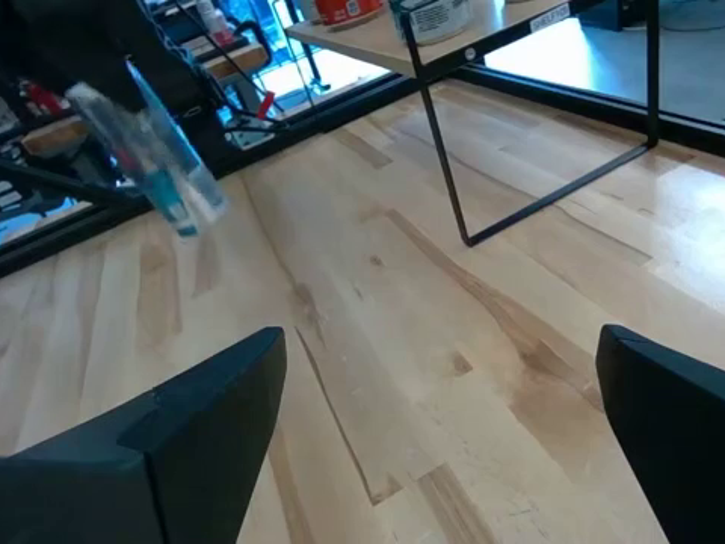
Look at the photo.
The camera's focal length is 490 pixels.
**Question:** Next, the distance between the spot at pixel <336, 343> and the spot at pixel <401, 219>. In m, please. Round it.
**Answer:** 0.16 m

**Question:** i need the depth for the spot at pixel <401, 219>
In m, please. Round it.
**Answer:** 0.46 m

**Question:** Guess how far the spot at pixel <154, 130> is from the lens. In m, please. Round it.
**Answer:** 0.38 m

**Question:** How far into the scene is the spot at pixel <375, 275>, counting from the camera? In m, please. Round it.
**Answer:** 0.41 m

